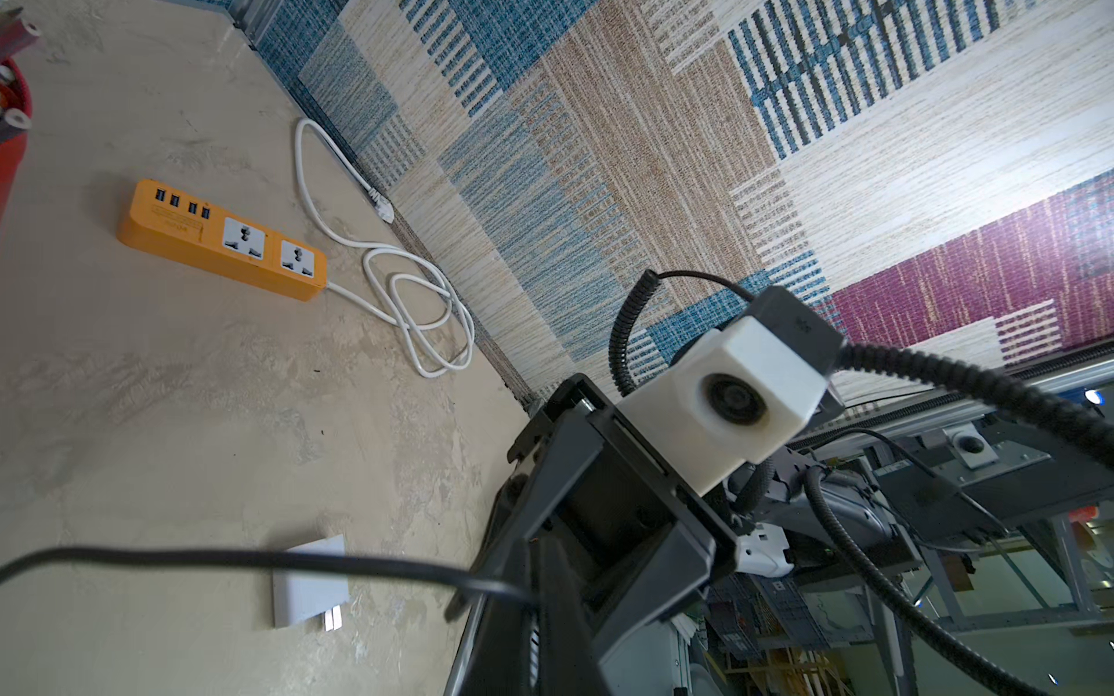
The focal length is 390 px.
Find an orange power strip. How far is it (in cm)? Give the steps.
Pixel: (176, 225)
Edge pixels: (216, 272), (237, 215)
Size in the image = √((237 - 216)² + (272 - 215)²) = 61 px
Actual size ≈ 5.6 cm
Distance from the camera = focal length · actual size / size in the image = 390 · 5.6 / 61 = 35.8 cm
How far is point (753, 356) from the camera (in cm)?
13.0
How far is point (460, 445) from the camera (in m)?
0.54
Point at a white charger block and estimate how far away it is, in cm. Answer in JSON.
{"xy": [307, 593], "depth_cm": 30.2}
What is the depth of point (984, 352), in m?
0.55
